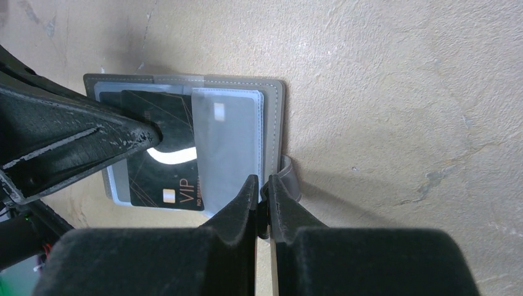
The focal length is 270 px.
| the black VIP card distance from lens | 192 mm |
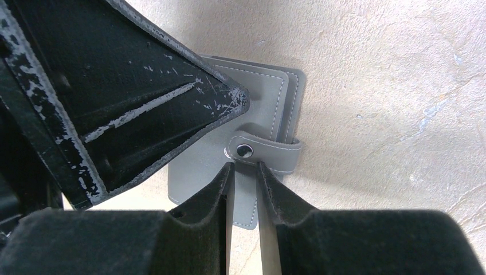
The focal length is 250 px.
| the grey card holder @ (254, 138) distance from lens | 149 mm |
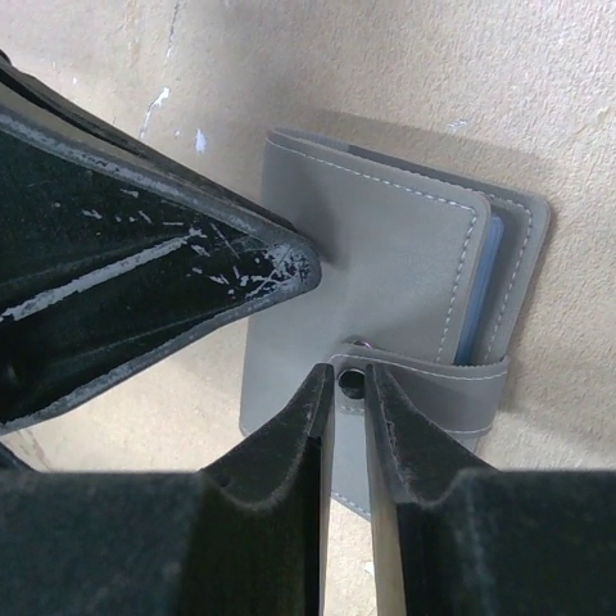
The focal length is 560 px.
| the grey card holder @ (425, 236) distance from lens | 133 mm |
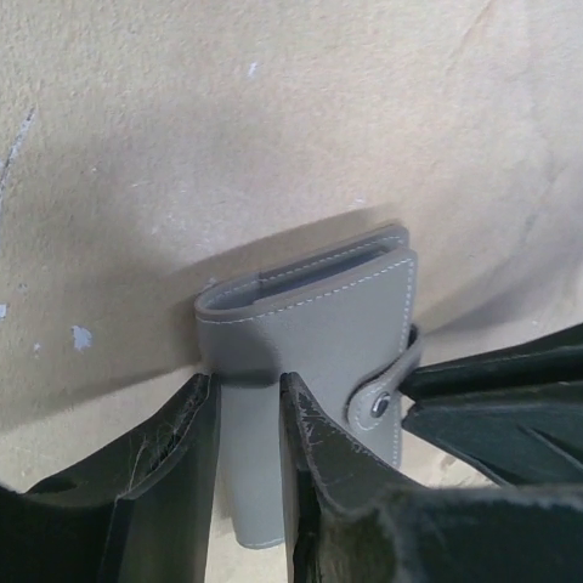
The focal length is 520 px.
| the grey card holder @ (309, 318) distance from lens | 154 mm |
